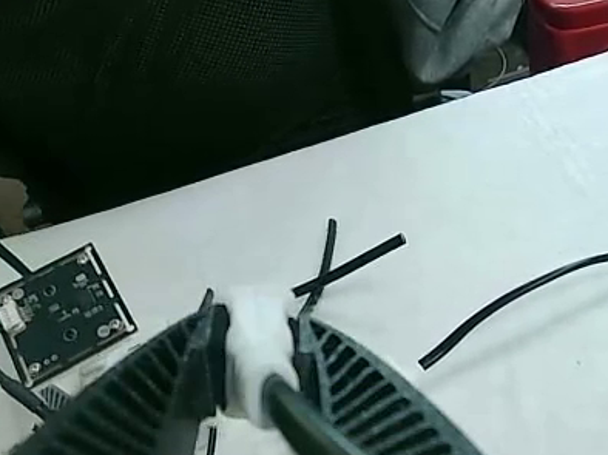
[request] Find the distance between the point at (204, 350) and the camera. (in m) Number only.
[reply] 0.119
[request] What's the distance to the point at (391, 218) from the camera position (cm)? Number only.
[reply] 39.6
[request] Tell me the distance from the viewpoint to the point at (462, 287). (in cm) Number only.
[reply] 33.8
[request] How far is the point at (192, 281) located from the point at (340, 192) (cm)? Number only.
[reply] 10.6
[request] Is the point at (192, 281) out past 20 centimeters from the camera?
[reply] yes
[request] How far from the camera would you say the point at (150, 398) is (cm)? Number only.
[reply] 10.4
